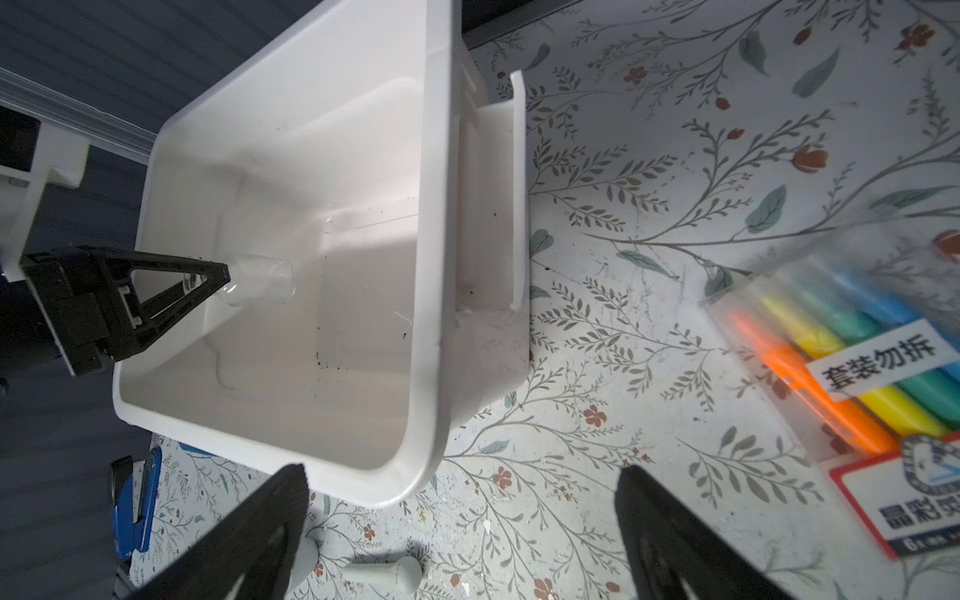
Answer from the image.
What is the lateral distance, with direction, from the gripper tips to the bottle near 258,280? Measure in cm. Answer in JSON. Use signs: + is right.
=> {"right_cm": -19.0}
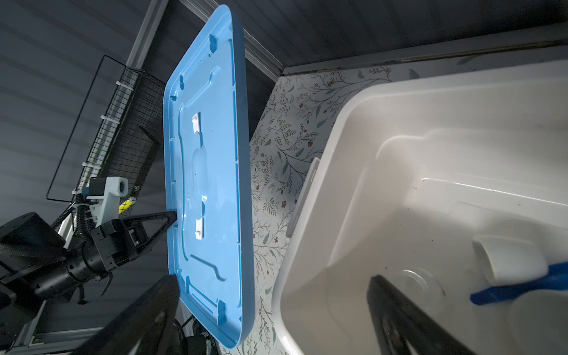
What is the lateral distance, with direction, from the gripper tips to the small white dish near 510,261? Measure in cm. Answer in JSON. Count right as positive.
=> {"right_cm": 21.4}
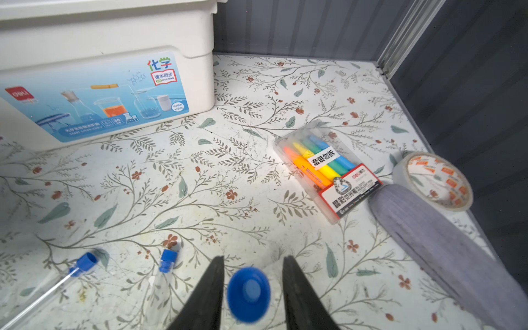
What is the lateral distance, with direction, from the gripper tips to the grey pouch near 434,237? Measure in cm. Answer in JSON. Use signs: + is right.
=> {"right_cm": 20.2}
